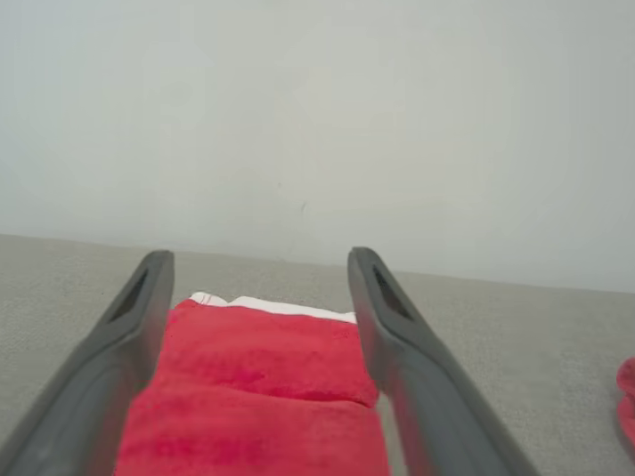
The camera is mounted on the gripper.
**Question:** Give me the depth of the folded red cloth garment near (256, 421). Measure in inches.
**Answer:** 8.2 in.

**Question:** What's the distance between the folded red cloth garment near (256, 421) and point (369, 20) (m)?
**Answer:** That's roughly 0.473 m.

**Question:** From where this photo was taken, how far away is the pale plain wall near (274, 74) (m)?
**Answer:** 0.560 m, roughly.

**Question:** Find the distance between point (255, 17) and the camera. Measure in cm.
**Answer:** Close to 53.7 cm.

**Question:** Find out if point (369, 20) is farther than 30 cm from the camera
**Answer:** Yes

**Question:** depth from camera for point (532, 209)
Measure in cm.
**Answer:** Estimated at 57.5 cm.

